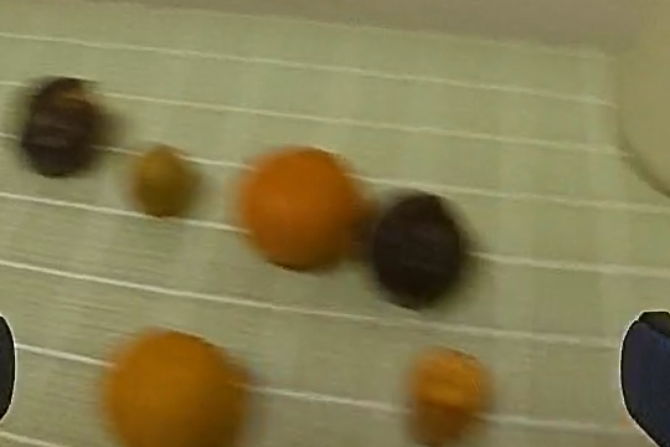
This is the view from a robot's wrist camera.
Question: If the small orange located at (297, 199) slid into the round orange located at (173, 395), which way would the round orange located at (173, 395) get knocked from the camera's view, left or right?
Answer: left

Question: If a cursor that belongs on the small orange located at (297, 199) sat on the round orange located at (173, 395) instead, which way would it be off, right or left?
Answer: left

